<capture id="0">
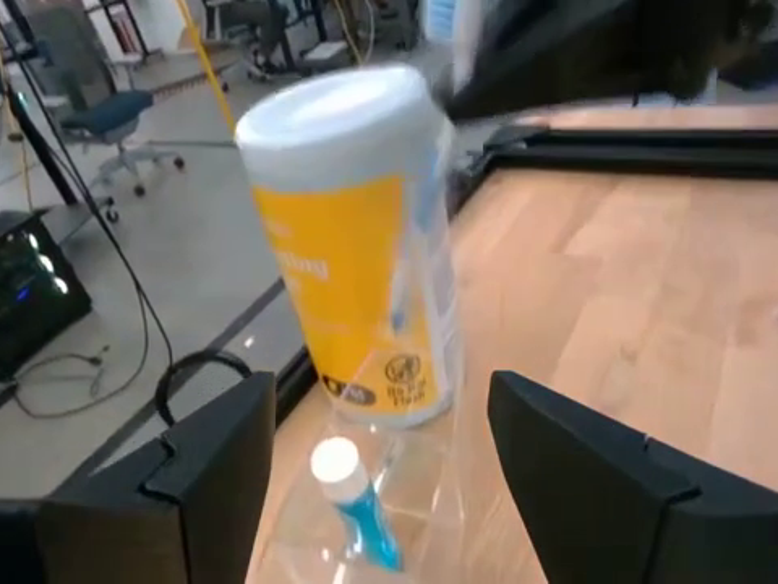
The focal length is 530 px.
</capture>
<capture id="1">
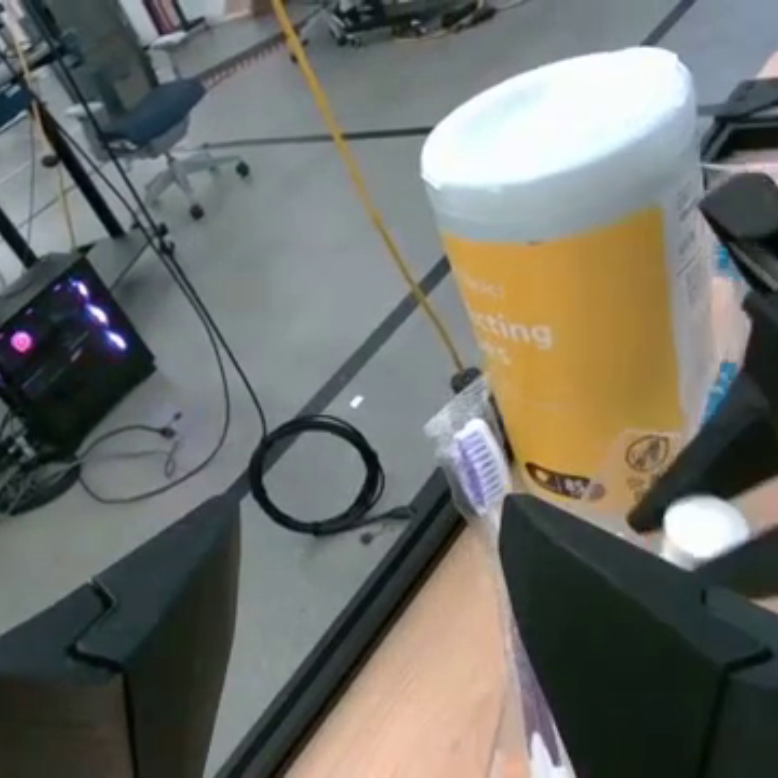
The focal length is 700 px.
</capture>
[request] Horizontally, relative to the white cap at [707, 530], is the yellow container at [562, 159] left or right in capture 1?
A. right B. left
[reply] B
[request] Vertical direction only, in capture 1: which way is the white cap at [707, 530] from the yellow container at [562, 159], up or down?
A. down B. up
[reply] A
